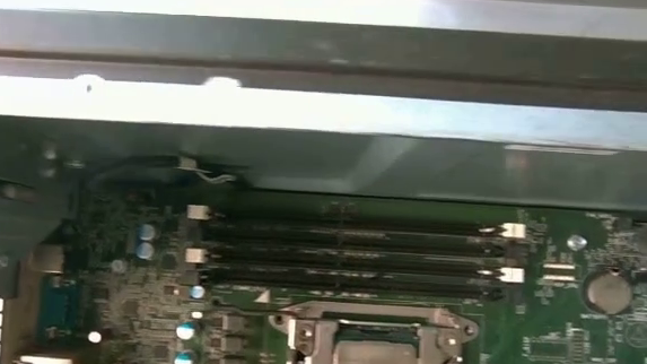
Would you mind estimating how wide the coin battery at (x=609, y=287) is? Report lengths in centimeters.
~2.3cm
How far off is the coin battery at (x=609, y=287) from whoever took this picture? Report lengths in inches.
~8.5in
